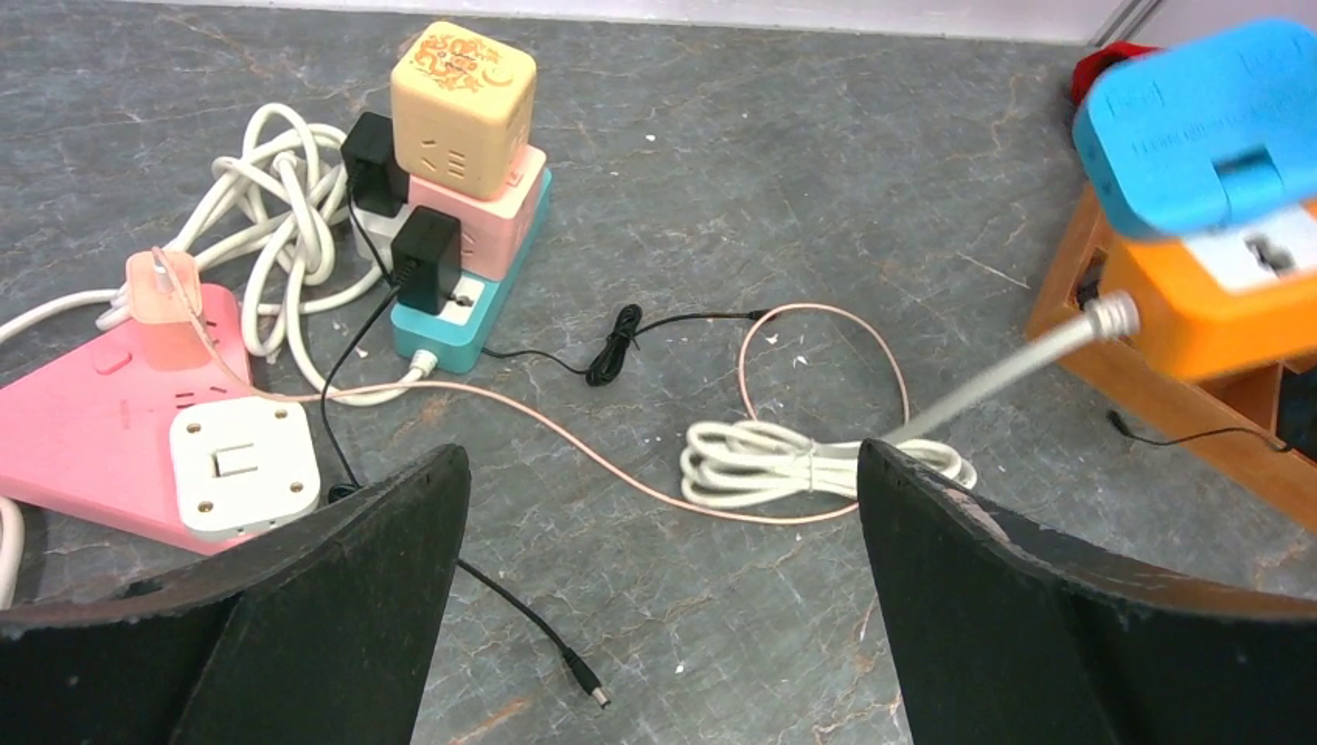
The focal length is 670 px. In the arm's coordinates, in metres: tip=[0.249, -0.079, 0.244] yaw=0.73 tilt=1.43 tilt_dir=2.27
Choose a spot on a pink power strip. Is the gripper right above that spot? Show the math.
Pink power strip: pixel (89, 410)
Where the gripper would land: (566, 640)
Gap right in the picture ≈ -0.231 m
Gap up in the picture ≈ 0.086 m
Picture right, in the arm's axes = (cos(yaw), sin(yaw)) = (cos(0.73), sin(0.73)) = (0.745, 0.667)
Picture up, in the arm's axes = (-sin(yaw), cos(yaw)) = (-0.667, 0.745)
Move = gap right · picture right + gap up · picture up = -0.231 · (0.745, 0.667) + 0.086 · (-0.667, 0.745) = (-0.229, -0.090) m
Target = tip + move = (0.249, -0.079) + (-0.229, -0.090) = (0.020, -0.169) m
Length of the move = √((-0.229)² + (-0.090)²) = 0.246 m
Lined up (within 0.02 m)? 0.246 ≥ 0.02, so no
